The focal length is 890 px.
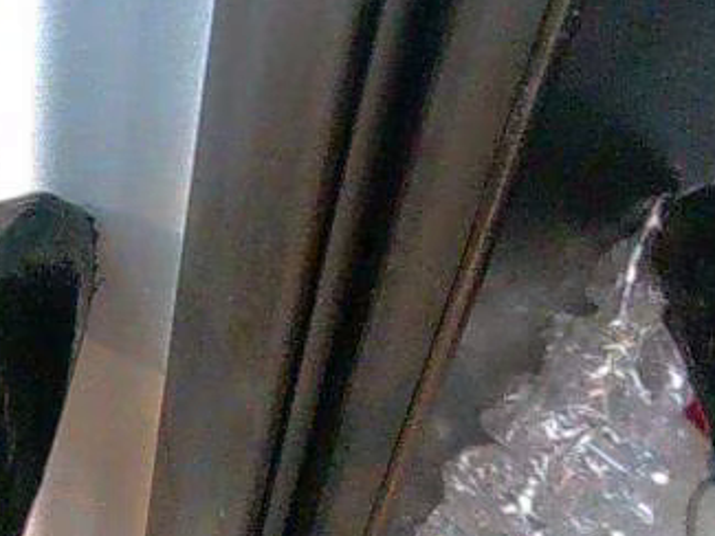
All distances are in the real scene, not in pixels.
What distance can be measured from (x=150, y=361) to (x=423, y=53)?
5.2 cm

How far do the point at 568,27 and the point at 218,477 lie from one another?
0.068 metres

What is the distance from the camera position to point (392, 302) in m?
0.089

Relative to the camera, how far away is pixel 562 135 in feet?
0.266

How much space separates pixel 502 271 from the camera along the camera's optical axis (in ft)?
0.289

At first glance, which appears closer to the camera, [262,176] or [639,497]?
[262,176]

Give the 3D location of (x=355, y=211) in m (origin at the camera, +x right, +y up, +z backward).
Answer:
(0.000, 0.005, -0.084)

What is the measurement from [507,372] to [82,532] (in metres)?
0.061

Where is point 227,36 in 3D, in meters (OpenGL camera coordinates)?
(-0.012, 0.021, -0.080)

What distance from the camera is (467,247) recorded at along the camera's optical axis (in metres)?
0.083

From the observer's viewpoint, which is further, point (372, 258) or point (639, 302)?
point (639, 302)

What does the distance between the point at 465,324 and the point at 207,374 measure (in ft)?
0.101

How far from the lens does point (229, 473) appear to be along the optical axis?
108 mm

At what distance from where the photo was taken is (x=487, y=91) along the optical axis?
0.244ft

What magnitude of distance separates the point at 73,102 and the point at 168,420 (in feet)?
0.141

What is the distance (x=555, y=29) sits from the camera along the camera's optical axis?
71 mm

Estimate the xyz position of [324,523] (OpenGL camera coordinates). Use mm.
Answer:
(-4, -31, -112)

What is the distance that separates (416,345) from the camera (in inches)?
3.59

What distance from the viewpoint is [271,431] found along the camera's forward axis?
100 millimetres

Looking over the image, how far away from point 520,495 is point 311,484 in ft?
0.105
